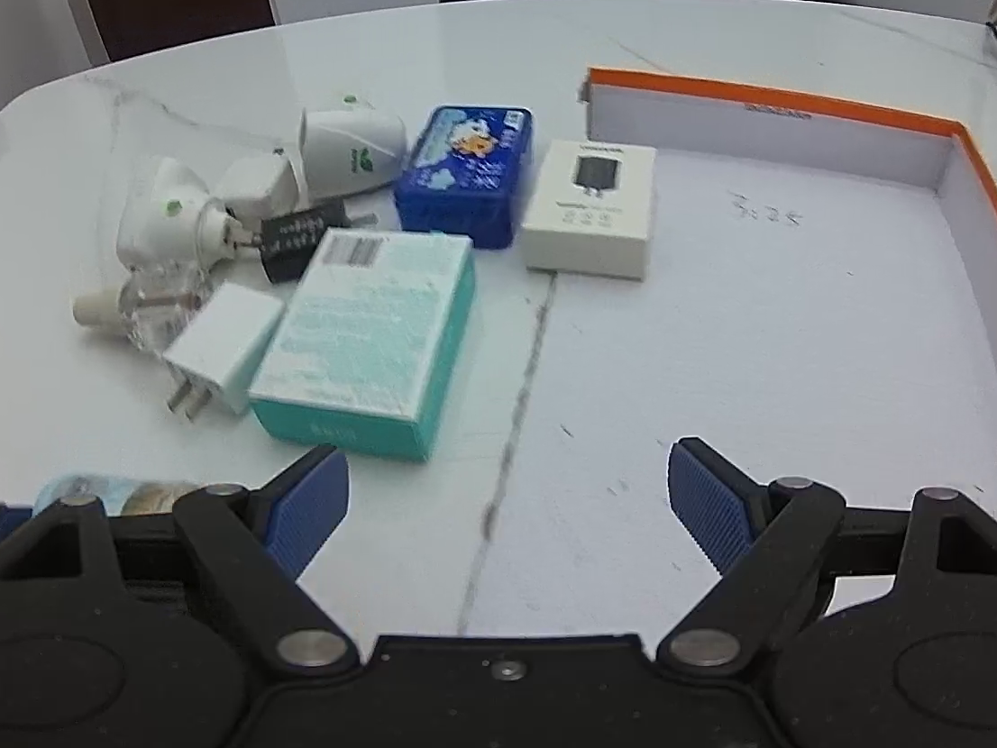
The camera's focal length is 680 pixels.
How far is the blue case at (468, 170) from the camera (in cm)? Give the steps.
Physical span ≈ 6.3 cm
Edge pixels: (410, 157), (525, 183)
Span in the image = sqrt((525 - 410)^2 + (183 - 157)^2) = 118 px
Depth = focal length * physical span / span in the image = 680 * 6.3 / 118 = 36.3 cm
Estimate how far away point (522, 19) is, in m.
0.551
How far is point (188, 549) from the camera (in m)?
0.077
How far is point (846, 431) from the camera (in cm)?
24.7
